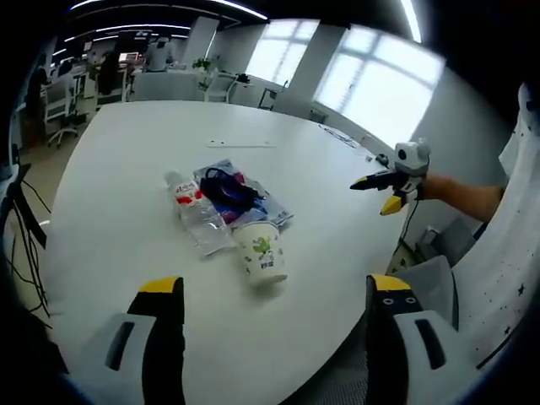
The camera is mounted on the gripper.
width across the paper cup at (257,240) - 5.7 centimetres
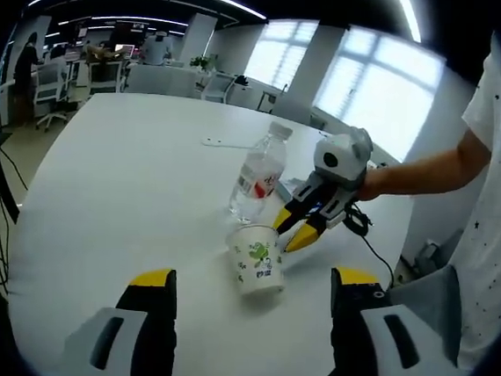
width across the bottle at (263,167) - 5.4 centimetres
